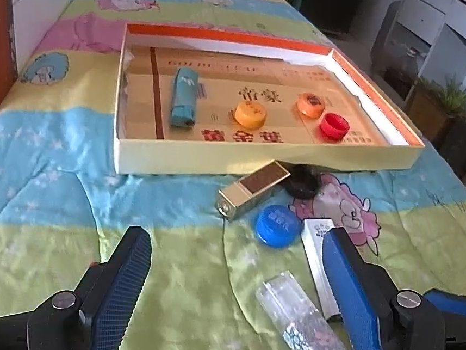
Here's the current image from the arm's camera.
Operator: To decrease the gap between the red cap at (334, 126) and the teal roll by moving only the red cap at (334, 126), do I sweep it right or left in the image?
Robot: left
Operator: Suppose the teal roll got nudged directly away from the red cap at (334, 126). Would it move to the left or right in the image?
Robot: left
